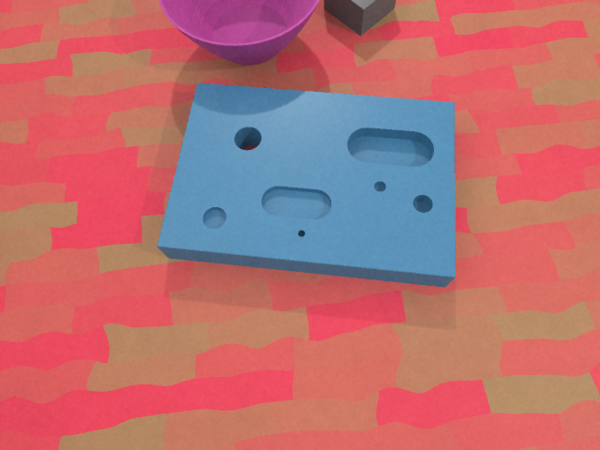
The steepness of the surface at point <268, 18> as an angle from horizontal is 0°.
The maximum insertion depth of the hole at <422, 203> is 1.0 cm.
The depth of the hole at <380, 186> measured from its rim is 0.5 cm.
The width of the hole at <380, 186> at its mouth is 0.9 cm.
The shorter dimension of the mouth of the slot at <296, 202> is 2.4 cm.
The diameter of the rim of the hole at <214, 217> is 1.7 cm.
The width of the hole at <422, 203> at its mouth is 1.4 cm.
